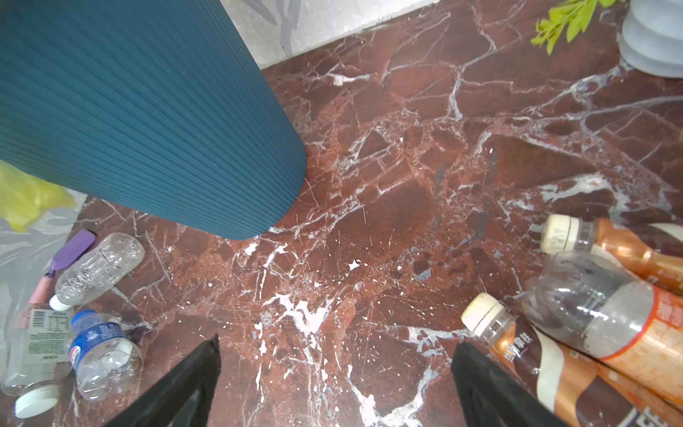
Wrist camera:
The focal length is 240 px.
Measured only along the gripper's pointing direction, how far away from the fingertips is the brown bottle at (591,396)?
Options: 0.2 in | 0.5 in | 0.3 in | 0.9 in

0.9 in

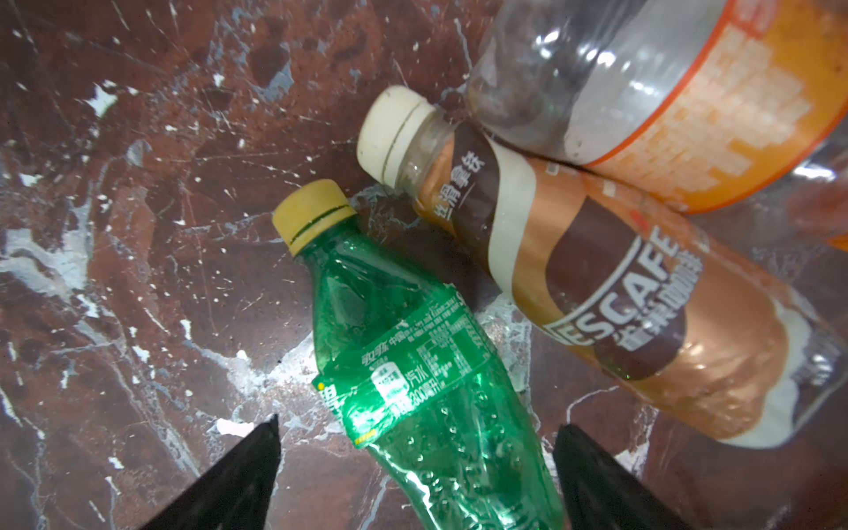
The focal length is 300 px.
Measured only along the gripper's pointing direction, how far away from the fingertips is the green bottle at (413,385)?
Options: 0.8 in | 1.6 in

0.8 in

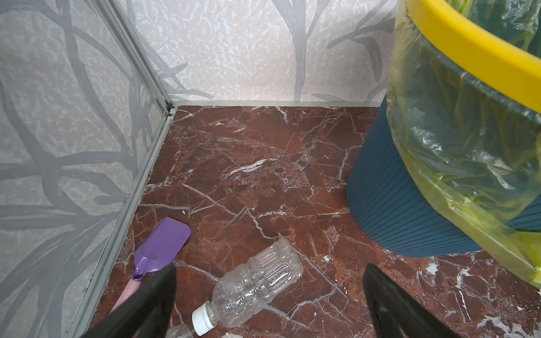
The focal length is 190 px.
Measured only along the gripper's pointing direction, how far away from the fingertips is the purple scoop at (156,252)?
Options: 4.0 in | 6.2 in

6.2 in

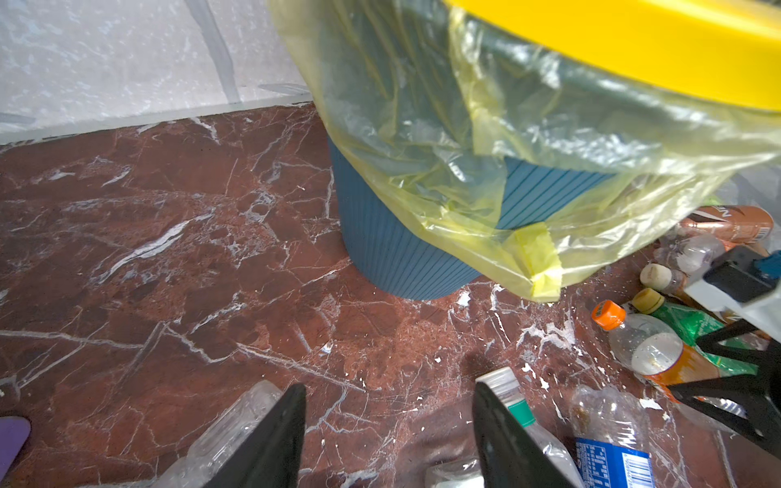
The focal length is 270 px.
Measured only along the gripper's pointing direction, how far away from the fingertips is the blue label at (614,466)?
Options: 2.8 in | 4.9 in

2.8 in

